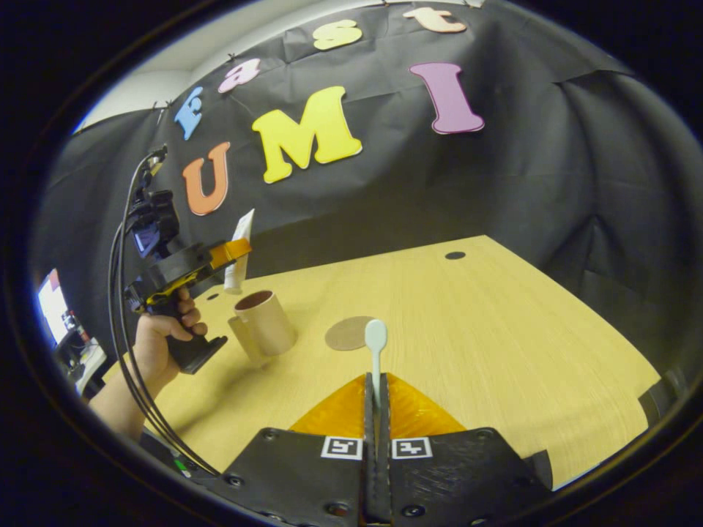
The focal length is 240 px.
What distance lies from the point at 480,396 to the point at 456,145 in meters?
0.67

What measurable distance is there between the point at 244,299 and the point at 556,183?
0.84m

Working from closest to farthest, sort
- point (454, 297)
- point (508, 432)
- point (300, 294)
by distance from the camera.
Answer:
point (508, 432)
point (454, 297)
point (300, 294)

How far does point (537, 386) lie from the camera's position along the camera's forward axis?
0.469 ft

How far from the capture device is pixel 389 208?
67.4 centimetres

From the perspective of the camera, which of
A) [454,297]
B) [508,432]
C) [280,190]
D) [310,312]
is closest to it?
[508,432]

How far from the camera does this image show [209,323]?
20.77 inches

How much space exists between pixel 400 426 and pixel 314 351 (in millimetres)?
266

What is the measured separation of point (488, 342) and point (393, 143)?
62.3cm

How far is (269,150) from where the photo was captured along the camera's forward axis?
0.70m

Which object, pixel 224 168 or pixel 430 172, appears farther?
pixel 224 168

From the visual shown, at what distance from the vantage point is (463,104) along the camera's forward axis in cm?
46.6

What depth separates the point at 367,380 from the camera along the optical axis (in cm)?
12.6

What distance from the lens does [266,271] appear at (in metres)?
0.83

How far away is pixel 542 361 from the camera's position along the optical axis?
0.17 metres

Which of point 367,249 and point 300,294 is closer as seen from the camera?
point 300,294

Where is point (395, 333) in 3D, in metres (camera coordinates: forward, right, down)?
(0.319, 0.061, 0.114)

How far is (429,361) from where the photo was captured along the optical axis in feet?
0.80

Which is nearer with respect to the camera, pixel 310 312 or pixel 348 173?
pixel 310 312

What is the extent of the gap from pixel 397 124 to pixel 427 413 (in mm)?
732

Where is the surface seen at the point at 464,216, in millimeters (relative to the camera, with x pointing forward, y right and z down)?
(625, 330, -163)

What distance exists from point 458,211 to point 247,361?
2.208ft

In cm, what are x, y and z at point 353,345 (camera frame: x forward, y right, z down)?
(31.7, 0.0, 13.2)
